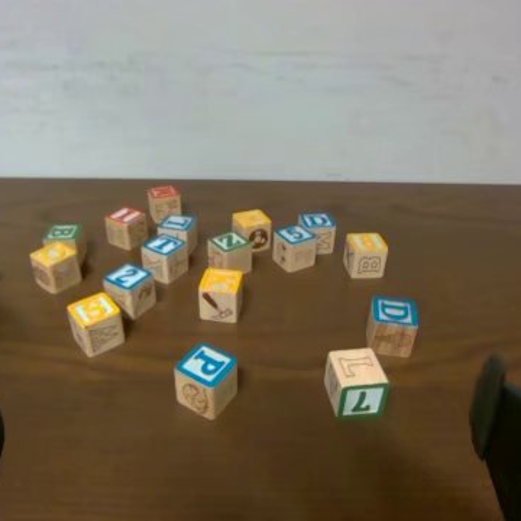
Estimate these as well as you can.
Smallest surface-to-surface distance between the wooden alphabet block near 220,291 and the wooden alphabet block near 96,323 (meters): 0.059
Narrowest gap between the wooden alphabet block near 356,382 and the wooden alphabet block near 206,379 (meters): 0.057
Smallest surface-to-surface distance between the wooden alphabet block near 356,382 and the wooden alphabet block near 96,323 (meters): 0.146
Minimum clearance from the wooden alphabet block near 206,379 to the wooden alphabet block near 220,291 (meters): 0.061
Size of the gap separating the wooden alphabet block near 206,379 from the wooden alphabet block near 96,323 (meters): 0.068
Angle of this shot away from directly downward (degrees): 58
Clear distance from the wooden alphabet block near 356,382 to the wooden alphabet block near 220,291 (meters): 0.087
